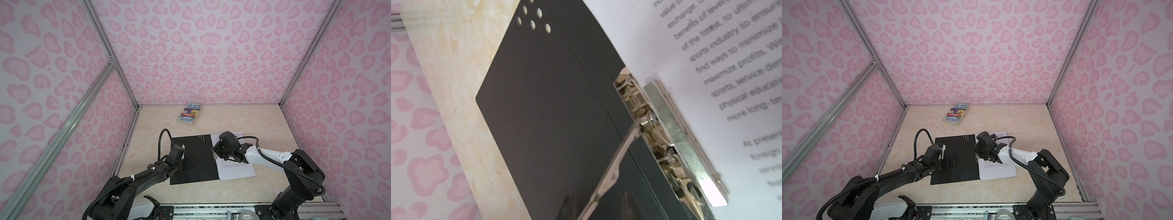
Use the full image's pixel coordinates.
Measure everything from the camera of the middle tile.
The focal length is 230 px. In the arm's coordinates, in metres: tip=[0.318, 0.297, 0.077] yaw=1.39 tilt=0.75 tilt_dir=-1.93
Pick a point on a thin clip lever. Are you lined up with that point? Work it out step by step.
Thin clip lever: at (612, 165)
Spot straight below the gripper: (665, 138)
Gap right in the picture ≈ -0.032 m
Gap up in the picture ≈ -0.029 m
Picture right, in the arm's axes = (cos(yaw), sin(yaw)) = (cos(1.39), sin(1.39)) = (0.180, 0.984)
Picture up, in the arm's axes = (-sin(yaw), cos(yaw)) = (-0.984, 0.180)
Move = gap right * picture right + gap up * picture up = -0.032 * (0.180, 0.984) + (-0.029) * (-0.984, 0.180) = (0.023, -0.037) m
Goal = tip + move = (0.318, 0.297) + (0.023, -0.037) = (0.341, 0.260) m
Distance to move = sqrt(0.023^2 + (-0.037)^2) = 0.044 m
Lined up (within 0.02 m)? 0.044 >= 0.02, so no
